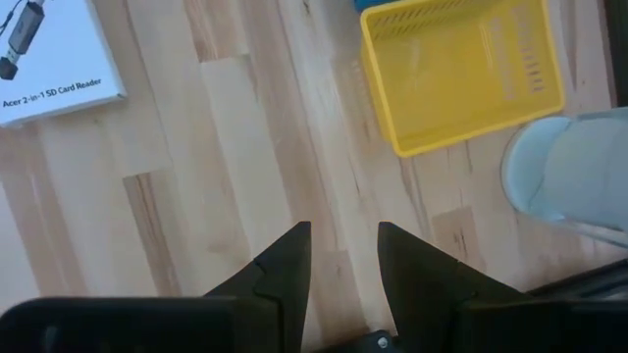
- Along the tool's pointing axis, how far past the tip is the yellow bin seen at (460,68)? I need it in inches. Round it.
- 9 inches.
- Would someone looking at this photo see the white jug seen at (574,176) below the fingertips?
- No.
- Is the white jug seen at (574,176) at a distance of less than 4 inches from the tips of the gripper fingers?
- No.
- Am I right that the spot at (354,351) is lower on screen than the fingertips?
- Yes.
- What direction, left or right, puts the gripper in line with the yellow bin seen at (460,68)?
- Right.
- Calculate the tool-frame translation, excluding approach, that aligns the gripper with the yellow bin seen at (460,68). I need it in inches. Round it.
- Right by 5 inches and up by 2 inches.
